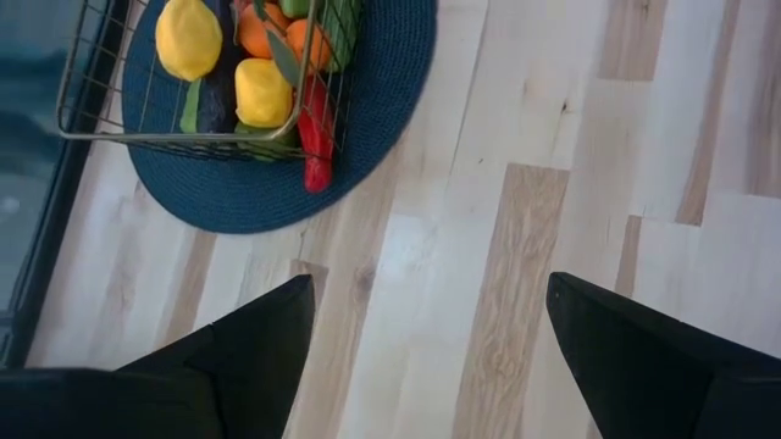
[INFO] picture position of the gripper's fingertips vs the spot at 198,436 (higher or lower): higher
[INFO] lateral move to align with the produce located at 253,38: 12.7 centimetres to the left
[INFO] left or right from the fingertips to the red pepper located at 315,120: left
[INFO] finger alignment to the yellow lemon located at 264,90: 11.5 centimetres to the left, 4.8 centimetres up
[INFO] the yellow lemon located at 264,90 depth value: 31.3 centimetres
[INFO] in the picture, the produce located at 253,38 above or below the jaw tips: above
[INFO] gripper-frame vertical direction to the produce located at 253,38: up
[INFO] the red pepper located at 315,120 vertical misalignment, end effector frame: 2.4 centimetres up
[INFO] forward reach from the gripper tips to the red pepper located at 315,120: 24.2 centimetres
